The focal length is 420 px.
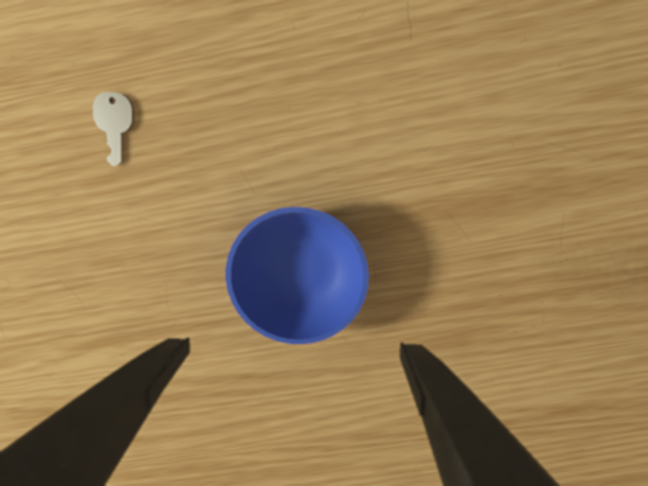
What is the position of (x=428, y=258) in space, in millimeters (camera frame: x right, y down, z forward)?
(65, 10, 260)

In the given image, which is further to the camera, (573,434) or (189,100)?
(573,434)

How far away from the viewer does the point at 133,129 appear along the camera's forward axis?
24.8cm

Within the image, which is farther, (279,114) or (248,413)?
(248,413)

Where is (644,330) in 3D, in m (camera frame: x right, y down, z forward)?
(0.205, 0.056, 0.266)

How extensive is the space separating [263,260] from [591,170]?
203 mm

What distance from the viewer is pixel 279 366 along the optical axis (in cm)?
27.9

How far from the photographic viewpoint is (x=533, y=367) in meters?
0.274

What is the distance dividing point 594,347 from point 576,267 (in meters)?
0.056

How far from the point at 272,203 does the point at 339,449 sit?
0.585 ft

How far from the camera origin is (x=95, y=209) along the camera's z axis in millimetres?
260

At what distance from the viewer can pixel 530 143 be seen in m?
0.244

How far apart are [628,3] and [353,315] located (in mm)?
227

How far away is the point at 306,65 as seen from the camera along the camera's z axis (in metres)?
0.238

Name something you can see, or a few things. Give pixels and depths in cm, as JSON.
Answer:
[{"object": "bowl", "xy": [296, 275], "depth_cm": 26.1}, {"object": "key", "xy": [114, 122], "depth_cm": 24.5}]

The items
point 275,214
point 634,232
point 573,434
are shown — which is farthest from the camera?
point 573,434

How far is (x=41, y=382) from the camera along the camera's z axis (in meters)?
0.287

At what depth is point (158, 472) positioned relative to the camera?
0.985 ft
